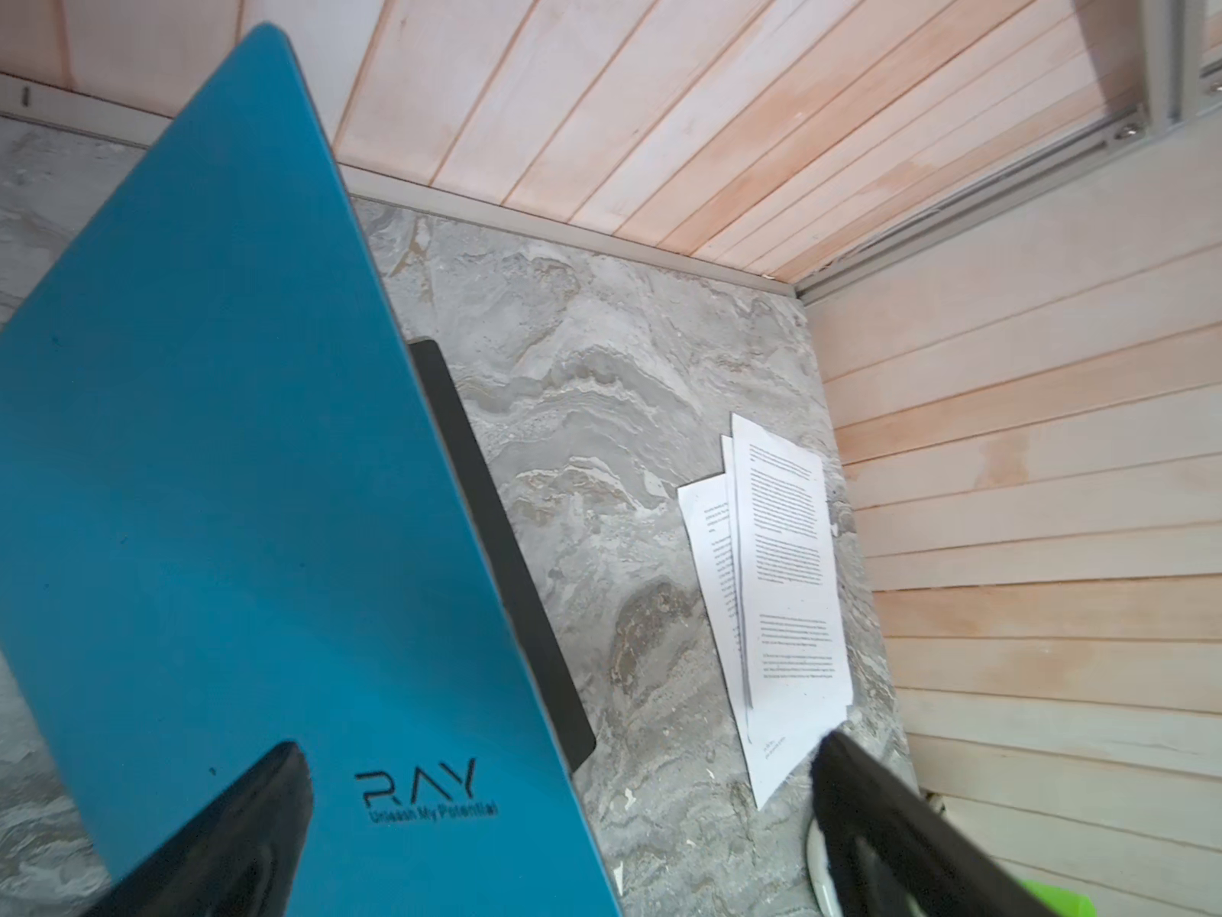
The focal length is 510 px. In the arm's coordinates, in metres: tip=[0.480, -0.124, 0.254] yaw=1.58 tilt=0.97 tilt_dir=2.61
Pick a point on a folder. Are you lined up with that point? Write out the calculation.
Folder: pixel (221, 476)
Spot straight below the gripper: (498, 754)
Error right in the picture ~ -0.056 m
Error up in the picture ~ 0.061 m
Picture right, in the arm's axes = (cos(yaw), sin(yaw)) = (cos(1.58), sin(1.58)) = (-0.009, 1.000)
Picture up, in the arm's axes = (-sin(yaw), cos(yaw)) = (-1.000, -0.009)
Move = error right * picture right + error up * picture up = -0.056 * (-0.009, 1.000) + 0.061 * (-1.000, -0.009) = (-0.060, -0.057) m
New position = tip + move = (0.480, -0.124) + (-0.060, -0.057) = (0.420, -0.181) m
Distance to move = sqrt((-0.060)**2 + (-0.057)**2) = 0.083 m
Lined up (within 0.02 m)? 0.083 >= 0.02, so no
